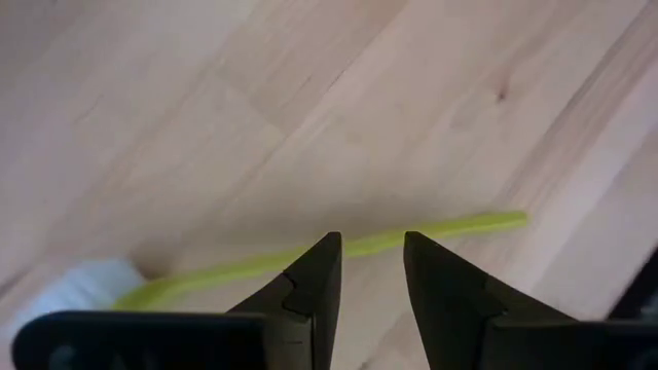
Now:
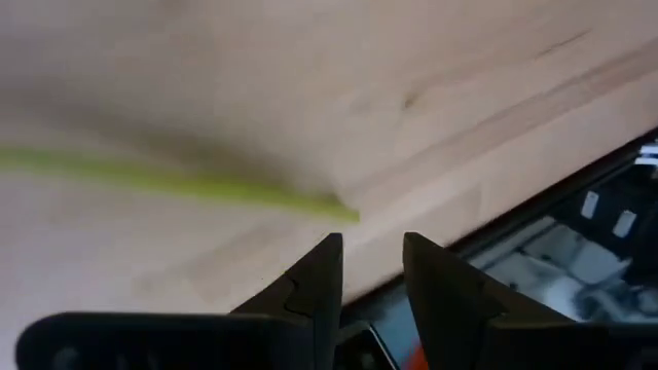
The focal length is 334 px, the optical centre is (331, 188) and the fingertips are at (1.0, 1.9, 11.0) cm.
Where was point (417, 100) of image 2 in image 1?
[509, 86]
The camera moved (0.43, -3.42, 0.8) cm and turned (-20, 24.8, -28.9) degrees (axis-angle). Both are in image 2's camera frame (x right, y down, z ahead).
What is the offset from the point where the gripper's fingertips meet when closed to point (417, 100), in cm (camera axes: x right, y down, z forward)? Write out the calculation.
Match in image 1: (509, 86)
Lens distortion: small
With the camera's turn undone = (509, 86) rotated by (20, -24.8, 28.9) degrees = (419, 39)
Disparity in y = 39 - 100 = -61 px
Pixels from centre = 39 - 188 = -149 px
Depth = (focal length * move down - pixels from centre * move ahead) / disparity = (334 * (-3.42) - (-149) * 0.8) / (-61) = (-1142.28 - (-119.2)) / (-61) = -1023.08 / (-61) = 16.8 cm
Right of the camera = (x - centre x) * depth / focal length = (417 - 331) * 16.8 / 334 = 4.3 cm
Down from the camera = (y - centre y) * depth / focal length = (100 - 188) * 16.8 / 334 = -4.4 cm
Offset = (right, down, depth) - fingertips = (4.3, -4.4, 16.8) - (1.0, 1.9, 11.0) = (3.3, -6.3, 5.8) cm
Is that point where the fingertips would close? no
